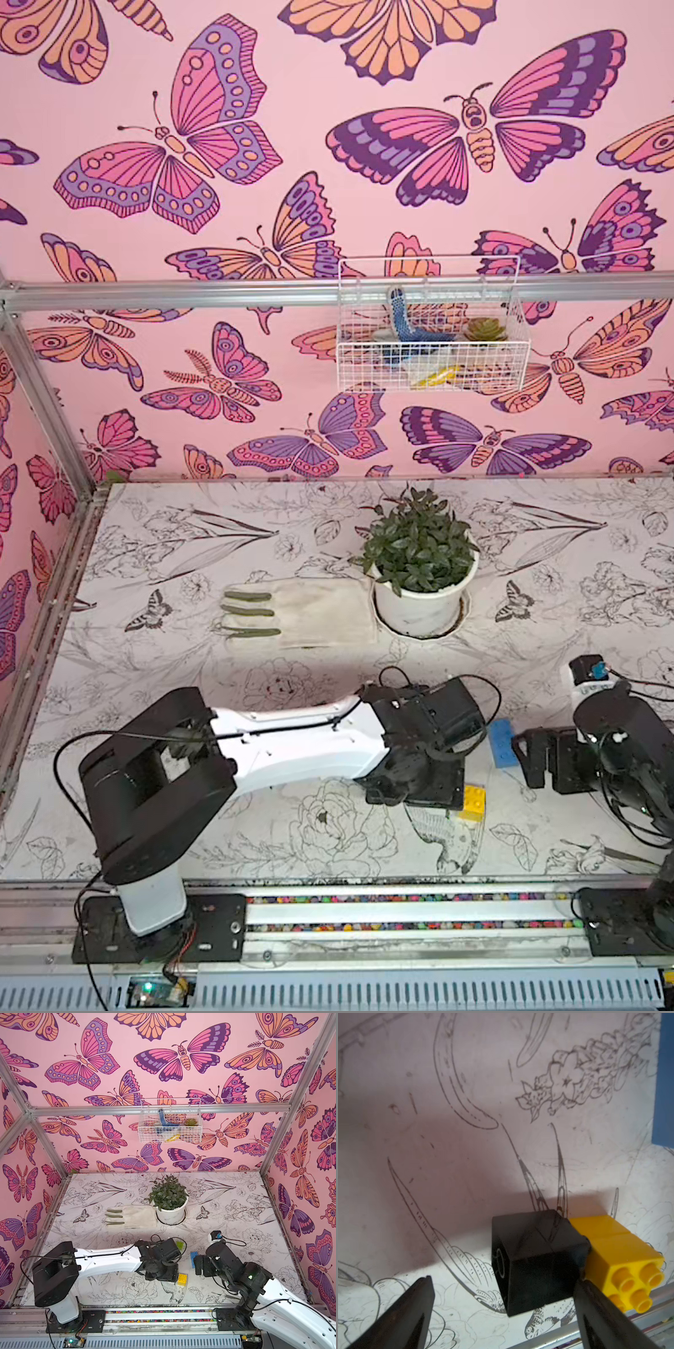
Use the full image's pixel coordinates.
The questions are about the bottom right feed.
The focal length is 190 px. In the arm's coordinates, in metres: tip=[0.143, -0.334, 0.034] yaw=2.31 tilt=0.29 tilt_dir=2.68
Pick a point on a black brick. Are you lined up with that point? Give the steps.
Black brick: pixel (533, 1262)
Spot straight below the gripper: (506, 1290)
Error right in the image ≈ 0.009 m
Error up in the image ≈ 0.022 m
Image right, in the arm's axes = (cos(yaw), sin(yaw)) = (cos(2.31), sin(2.31)) = (-0.674, 0.739)
Image up, in the arm's axes = (-sin(yaw), cos(yaw)) = (-0.739, -0.674)
Move = error right * image right + error up * image up = 0.009 * (-0.674, 0.739) + 0.022 * (-0.739, -0.674) = (-0.022, -0.008) m
Goal = tip + move = (0.143, -0.334) + (-0.022, -0.008) = (0.121, -0.342) m
Distance to move = sqrt((-0.022)^2 + (-0.008)^2) = 0.023 m
Lined up (within 0.02 m)? 0.023 >= 0.02, so no
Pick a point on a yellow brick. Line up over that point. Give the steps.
Yellow brick: pixel (622, 1259)
Spot straight below the gripper: (506, 1290)
Error right in the image ≈ 0.053 m
Error up in the image ≈ 0.017 m
Image right, in the arm's axes = (cos(yaw), sin(yaw)) = (cos(2.31), sin(2.31)) = (-0.674, 0.739)
Image up, in the arm's axes = (-sin(yaw), cos(yaw)) = (-0.739, -0.674)
Move = error right * image right + error up * image up = 0.053 * (-0.674, 0.739) + 0.017 * (-0.739, -0.674) = (-0.048, 0.028) m
Goal = tip + move = (0.143, -0.334) + (-0.048, 0.028) = (0.095, -0.306) m
Distance to move = sqrt((-0.048)^2 + 0.028^2) = 0.056 m
Lined up before the move (within 0.02 m)? 0.056 >= 0.02, so no
